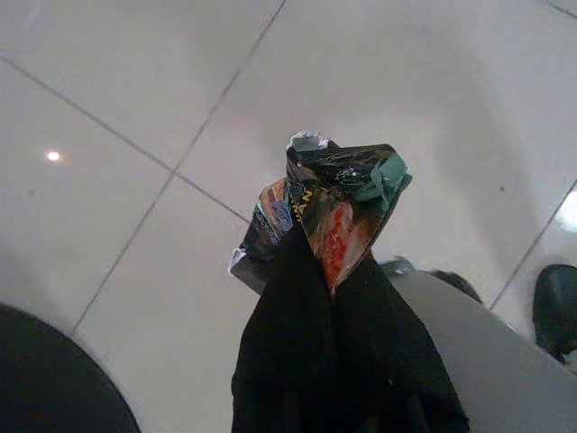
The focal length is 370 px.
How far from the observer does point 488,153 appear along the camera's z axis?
58.4 centimetres

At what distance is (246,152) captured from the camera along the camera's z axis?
626mm

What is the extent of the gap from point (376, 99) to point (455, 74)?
0.136 m

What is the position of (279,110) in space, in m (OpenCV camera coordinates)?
(-0.018, -0.178, 0.604)

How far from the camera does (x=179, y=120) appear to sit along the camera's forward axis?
0.612 meters

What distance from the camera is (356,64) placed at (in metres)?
0.577

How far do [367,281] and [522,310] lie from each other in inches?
24.93

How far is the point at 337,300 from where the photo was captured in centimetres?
6.5

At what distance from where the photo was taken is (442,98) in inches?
23.25

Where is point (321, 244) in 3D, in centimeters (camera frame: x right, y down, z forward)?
(0.6, 0.5, 7.1)

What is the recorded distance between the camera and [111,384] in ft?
2.107

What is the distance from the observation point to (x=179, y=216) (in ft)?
2.035

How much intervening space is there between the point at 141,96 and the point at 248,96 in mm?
179

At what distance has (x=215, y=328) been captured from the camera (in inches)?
24.76

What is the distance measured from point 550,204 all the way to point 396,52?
342 mm

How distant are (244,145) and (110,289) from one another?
0.344 meters

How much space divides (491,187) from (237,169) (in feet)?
1.358

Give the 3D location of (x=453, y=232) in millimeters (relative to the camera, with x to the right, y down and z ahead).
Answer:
(259, 22, 581)
